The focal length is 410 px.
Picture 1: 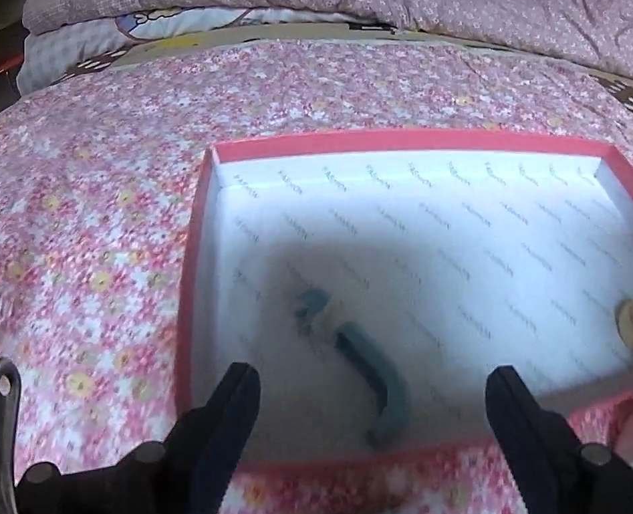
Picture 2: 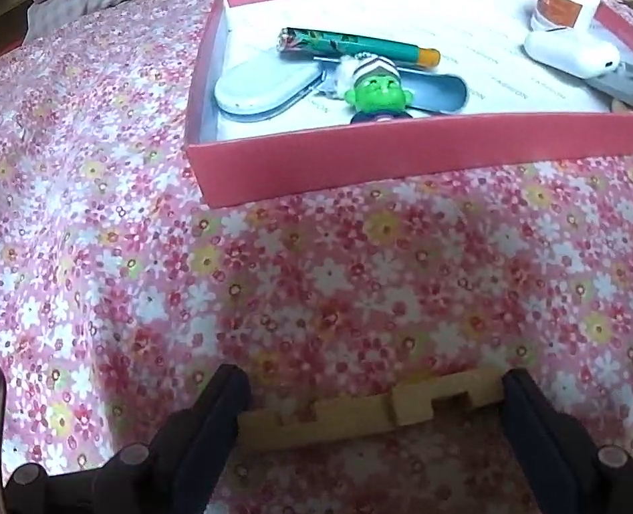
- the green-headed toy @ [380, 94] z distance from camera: 0.159m
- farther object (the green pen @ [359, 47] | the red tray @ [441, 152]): the green pen
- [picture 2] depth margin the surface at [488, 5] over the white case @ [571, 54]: 0.069m
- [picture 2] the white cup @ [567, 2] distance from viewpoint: 0.190m
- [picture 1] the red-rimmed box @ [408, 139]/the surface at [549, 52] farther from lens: the surface at [549, 52]
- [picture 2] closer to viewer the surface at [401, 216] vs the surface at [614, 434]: the surface at [614, 434]
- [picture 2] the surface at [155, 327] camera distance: 0.136m
